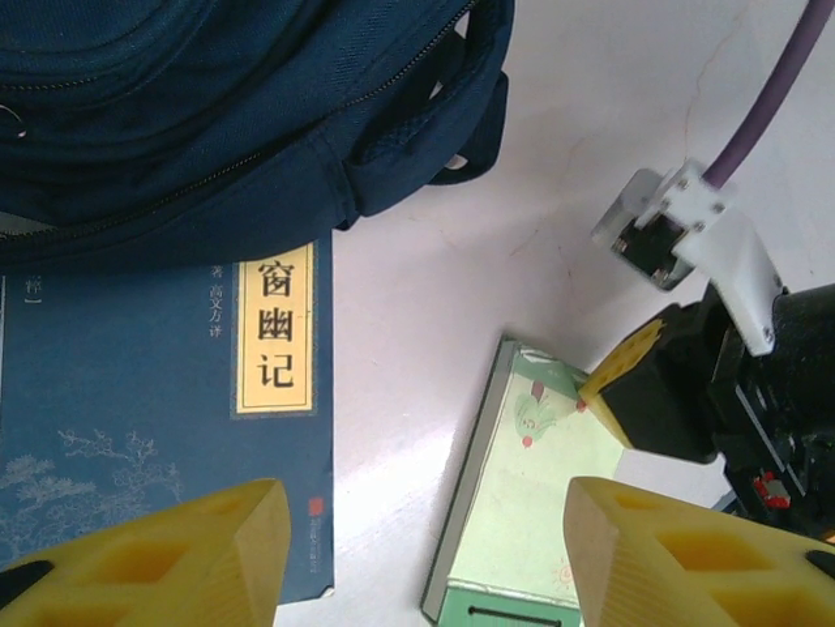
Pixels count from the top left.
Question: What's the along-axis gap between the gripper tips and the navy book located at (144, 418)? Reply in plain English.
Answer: The remaining forward travel before the fingers are even with the navy book located at (144, 418) is 8.4 centimetres.

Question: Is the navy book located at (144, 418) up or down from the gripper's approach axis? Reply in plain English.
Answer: To aim directly at the navy book located at (144, 418), the end effector must shift, in its own frame, down.

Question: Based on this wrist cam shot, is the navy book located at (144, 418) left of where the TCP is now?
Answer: Yes.

